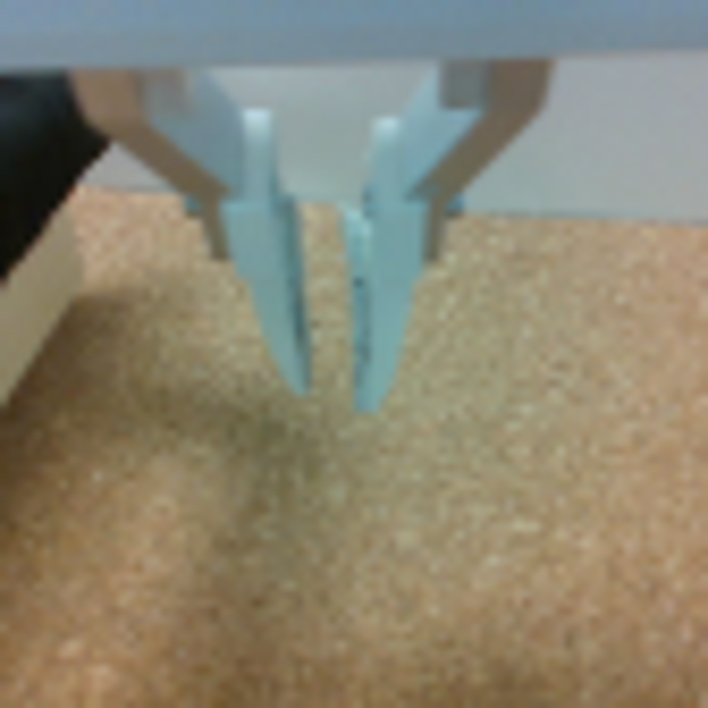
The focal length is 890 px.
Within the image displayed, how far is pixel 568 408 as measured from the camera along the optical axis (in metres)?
0.333

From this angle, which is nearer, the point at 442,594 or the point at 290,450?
the point at 442,594

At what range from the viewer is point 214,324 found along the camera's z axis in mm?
374

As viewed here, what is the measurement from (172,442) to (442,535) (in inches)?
4.13

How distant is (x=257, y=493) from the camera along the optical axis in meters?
0.307

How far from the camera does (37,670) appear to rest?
26.1cm

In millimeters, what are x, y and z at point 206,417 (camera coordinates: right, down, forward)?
(-59, 23, 334)

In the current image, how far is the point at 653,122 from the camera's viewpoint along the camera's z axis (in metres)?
0.391

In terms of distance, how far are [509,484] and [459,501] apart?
0.019 metres

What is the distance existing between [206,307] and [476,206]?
0.141 metres

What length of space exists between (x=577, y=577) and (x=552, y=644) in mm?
26

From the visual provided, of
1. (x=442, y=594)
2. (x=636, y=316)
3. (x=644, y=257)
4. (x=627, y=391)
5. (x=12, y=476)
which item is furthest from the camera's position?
(x=644, y=257)

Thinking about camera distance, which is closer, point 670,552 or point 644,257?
point 670,552

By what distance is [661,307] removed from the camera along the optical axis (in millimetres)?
376

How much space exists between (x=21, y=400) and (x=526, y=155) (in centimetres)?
24.3

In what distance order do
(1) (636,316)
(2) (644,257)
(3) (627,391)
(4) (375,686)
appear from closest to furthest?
(4) (375,686), (3) (627,391), (1) (636,316), (2) (644,257)

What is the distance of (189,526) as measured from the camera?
29.7 centimetres

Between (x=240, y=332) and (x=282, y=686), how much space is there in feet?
0.516

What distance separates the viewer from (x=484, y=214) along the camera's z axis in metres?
0.430

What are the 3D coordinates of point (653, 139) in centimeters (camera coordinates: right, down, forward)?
(12.9, -9.6, 39.5)

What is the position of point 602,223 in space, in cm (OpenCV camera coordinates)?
(11.4, -6.3, 42.1)

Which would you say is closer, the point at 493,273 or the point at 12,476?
the point at 12,476

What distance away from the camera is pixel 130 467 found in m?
0.316
